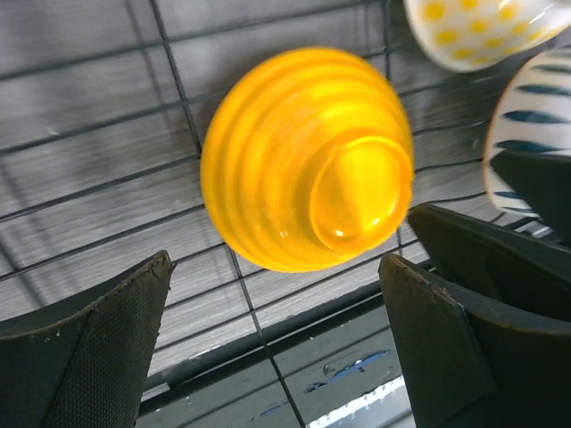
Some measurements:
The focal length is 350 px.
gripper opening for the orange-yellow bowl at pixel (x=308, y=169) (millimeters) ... 101
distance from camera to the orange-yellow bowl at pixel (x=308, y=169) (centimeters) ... 15.2
